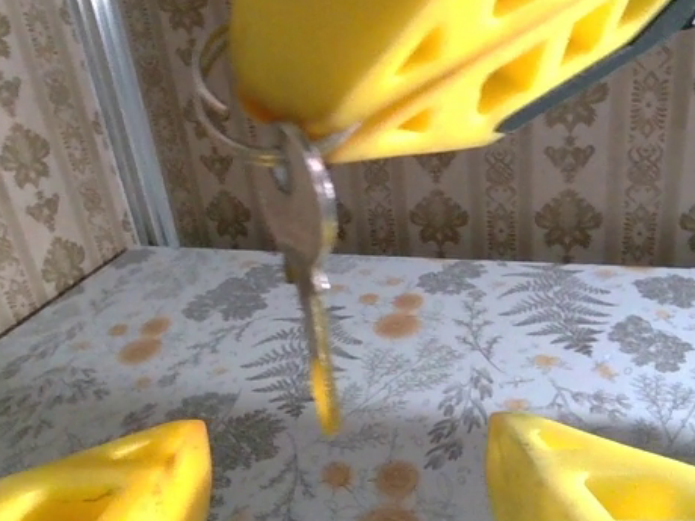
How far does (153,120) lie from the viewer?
0.76 m

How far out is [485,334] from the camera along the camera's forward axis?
0.51 meters

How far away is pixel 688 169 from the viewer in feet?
1.88

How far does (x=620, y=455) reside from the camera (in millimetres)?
77

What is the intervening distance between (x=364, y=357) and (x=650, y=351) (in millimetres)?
223

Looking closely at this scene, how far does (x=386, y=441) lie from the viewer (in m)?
0.41

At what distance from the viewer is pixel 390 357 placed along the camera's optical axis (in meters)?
0.50

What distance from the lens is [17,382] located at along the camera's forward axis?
52.4cm

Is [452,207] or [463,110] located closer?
[463,110]

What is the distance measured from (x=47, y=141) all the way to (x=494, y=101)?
700 millimetres

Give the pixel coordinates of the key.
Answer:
(313, 305)

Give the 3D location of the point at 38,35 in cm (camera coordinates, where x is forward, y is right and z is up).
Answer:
(64.1, -34.9, 25.4)

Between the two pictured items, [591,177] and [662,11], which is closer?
[662,11]

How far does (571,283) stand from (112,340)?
0.45 metres

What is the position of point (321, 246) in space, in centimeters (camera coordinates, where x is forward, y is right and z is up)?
(6.8, -0.3, 0.2)

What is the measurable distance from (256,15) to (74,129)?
732mm

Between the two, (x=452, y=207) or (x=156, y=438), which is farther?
(x=452, y=207)

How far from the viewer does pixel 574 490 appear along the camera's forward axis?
0.07 metres
